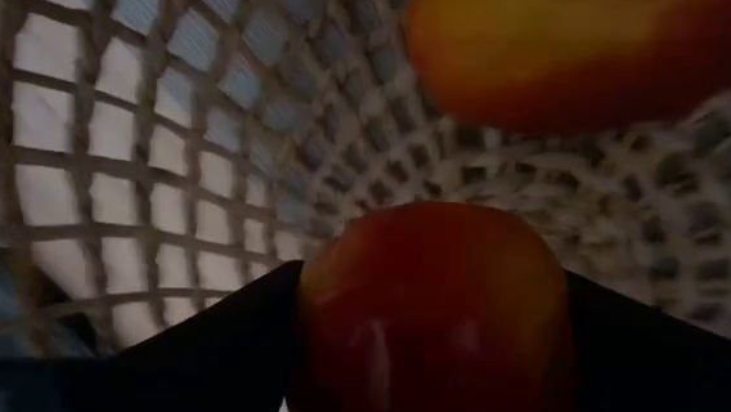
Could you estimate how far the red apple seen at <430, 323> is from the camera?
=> About 0.066 metres
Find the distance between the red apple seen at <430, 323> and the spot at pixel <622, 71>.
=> About 0.065 metres
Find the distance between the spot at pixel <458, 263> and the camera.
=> About 0.070 metres
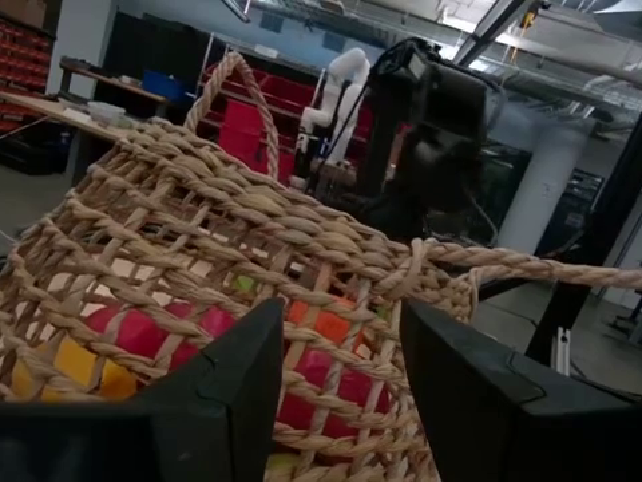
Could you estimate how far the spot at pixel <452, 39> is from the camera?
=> About 4.117 metres
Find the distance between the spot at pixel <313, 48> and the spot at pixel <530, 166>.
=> About 2.591 metres
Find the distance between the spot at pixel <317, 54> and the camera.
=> About 4.385 metres
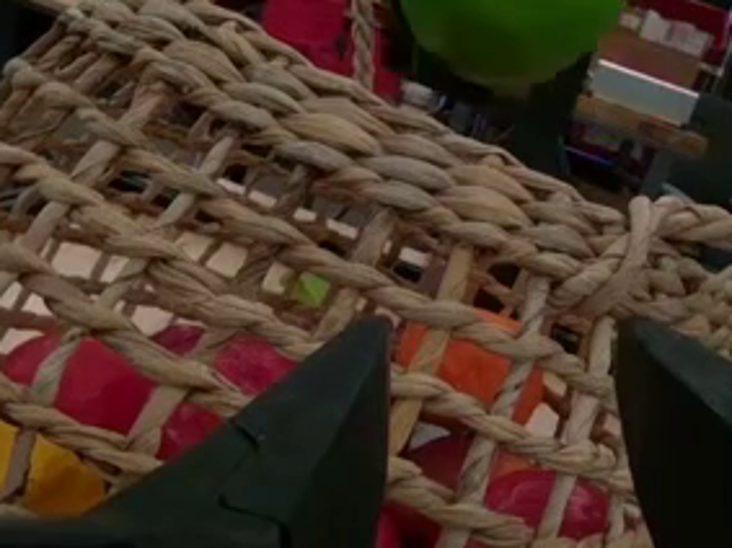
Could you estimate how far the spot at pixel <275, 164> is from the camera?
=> About 0.205 metres
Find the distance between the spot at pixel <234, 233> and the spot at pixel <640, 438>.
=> About 0.121 metres
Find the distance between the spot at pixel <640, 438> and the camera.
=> About 0.096 metres
